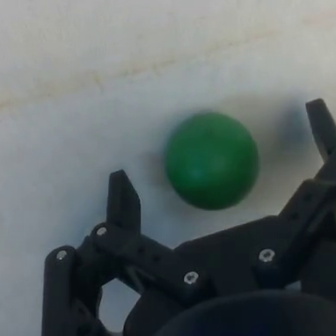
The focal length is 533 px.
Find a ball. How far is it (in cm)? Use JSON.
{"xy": [211, 160], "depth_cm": 21.7}
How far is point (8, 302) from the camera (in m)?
0.312
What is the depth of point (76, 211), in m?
0.275
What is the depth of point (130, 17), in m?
0.220
